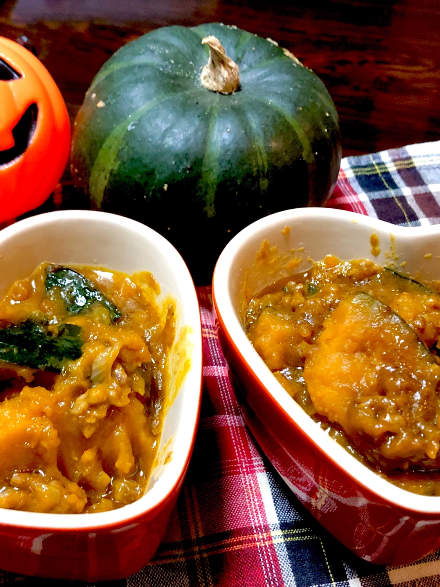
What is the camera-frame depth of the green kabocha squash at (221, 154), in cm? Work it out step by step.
Edge pixels: (115, 52), (321, 205)
Real size parallel to the image plane ≈ 14.0 cm
Size in the image = √((321 − 115)² + (205 − 52)²) = 257 px
Focal length ≈ 680 px
Depth = focal length × real size ÷ size in the image = 680 × 14.0 ÷ 257 = 37.0 cm
